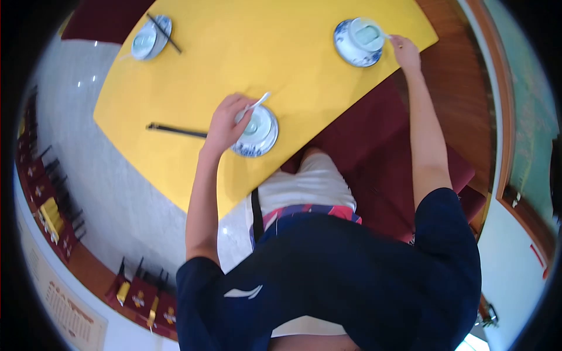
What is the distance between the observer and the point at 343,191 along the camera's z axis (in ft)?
2.045

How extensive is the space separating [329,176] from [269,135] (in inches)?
11.11

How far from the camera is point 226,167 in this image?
568mm

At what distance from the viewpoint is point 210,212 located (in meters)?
0.370

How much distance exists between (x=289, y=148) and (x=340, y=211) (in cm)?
25.0

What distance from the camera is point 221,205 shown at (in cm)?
65.5

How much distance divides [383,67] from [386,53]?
0.056 metres

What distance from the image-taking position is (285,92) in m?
0.472

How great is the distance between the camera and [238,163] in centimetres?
56.4

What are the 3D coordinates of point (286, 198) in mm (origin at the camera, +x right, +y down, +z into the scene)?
(-13, 61, 570)

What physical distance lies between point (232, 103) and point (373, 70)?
1.468ft

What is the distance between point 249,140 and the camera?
525 millimetres

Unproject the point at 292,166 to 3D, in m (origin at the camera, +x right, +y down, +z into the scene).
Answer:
(0.007, -0.062, 0.845)

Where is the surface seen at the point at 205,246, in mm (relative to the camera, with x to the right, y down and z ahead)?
(-187, 148, 347)

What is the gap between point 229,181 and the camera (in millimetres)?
594

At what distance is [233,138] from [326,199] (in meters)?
0.352

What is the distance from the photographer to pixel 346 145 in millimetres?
876

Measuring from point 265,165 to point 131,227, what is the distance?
2027 mm
